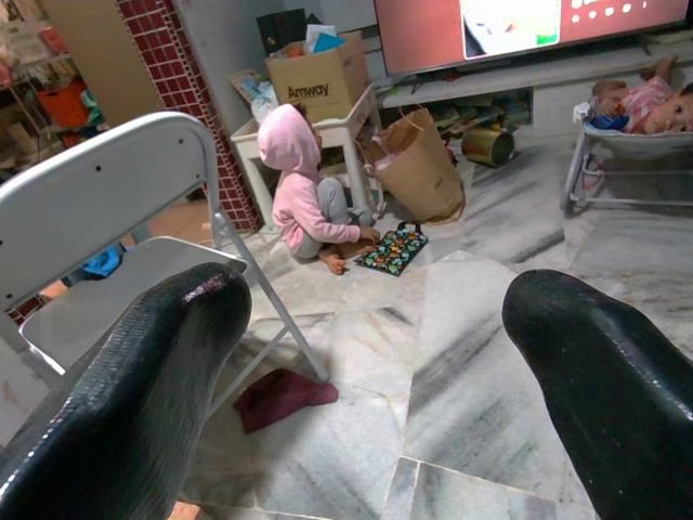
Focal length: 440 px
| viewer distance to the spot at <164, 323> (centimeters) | 6.8 |
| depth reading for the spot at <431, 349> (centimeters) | 110.2 |
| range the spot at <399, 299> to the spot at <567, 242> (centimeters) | 53.9 |
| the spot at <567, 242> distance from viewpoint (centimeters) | 131.7 |
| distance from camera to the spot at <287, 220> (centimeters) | 145.4 |
